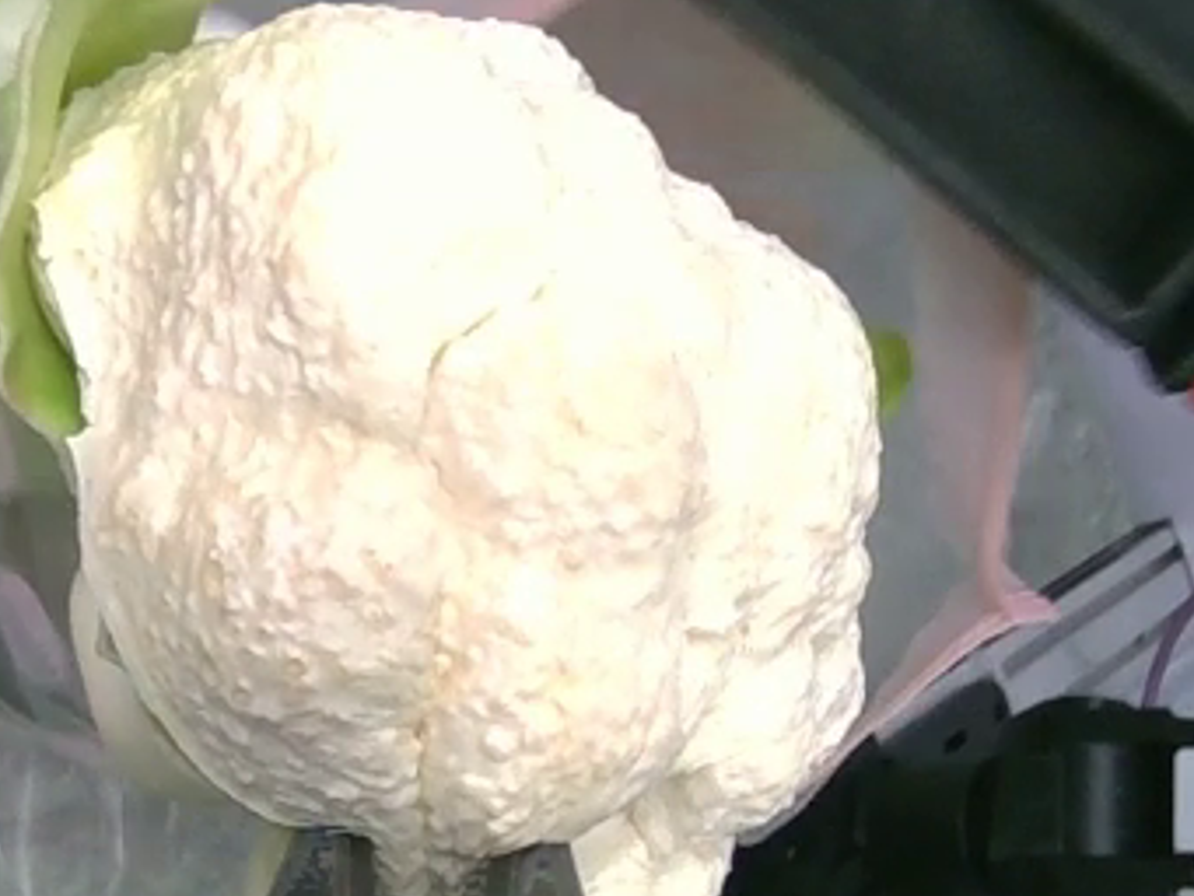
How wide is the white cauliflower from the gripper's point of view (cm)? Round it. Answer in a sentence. I'd estimate 9 centimeters.
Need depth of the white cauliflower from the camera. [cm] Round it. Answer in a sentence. It's roughly 12 centimeters from the lens.
